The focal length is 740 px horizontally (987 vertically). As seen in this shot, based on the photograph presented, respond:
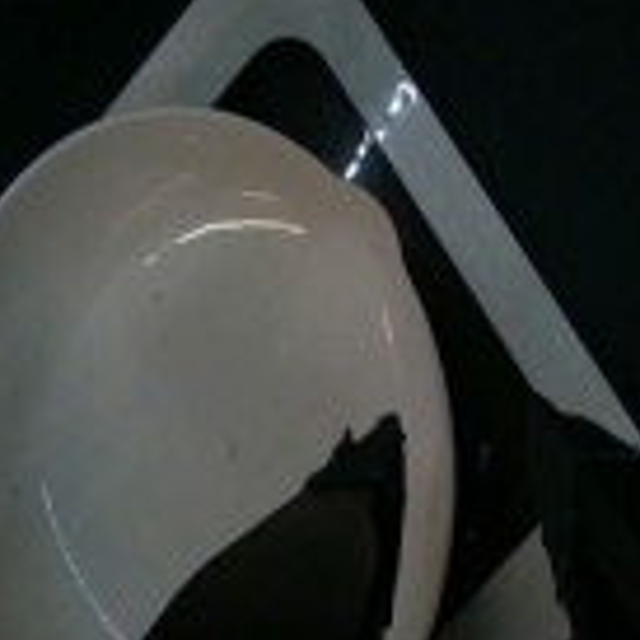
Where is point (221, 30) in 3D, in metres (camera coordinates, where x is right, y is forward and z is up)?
(-0.025, 0.199, 0.056)

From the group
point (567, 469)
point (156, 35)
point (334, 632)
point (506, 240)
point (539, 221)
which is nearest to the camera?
point (334, 632)

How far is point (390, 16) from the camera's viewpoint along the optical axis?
0.690 ft

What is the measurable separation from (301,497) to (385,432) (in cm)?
2.6

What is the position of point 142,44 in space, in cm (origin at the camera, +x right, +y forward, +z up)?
(-5.3, 23.6, 6.2)

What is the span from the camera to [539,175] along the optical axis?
0.640ft

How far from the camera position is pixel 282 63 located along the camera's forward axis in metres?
0.198

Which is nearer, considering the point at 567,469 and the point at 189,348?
the point at 567,469

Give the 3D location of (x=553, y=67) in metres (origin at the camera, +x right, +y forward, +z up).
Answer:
(0.063, 0.195, 0.051)

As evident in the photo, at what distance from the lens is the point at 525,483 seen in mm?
173

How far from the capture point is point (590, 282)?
19.0 cm

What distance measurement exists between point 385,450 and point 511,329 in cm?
5.7

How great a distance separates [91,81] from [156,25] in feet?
0.082

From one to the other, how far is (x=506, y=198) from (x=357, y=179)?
0.137 ft

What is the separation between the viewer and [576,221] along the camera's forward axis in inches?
7.53

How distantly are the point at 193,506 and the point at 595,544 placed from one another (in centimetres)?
11.2

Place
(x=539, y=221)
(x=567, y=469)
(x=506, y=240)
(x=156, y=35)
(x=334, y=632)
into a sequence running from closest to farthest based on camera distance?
(x=334, y=632) → (x=567, y=469) → (x=506, y=240) → (x=539, y=221) → (x=156, y=35)

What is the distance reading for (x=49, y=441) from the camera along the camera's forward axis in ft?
0.629

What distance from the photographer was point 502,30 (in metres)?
0.200

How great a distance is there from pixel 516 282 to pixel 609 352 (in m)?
0.036

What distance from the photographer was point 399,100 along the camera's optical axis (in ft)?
0.603

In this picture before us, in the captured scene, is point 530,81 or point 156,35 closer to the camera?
point 530,81

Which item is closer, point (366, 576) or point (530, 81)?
point (366, 576)
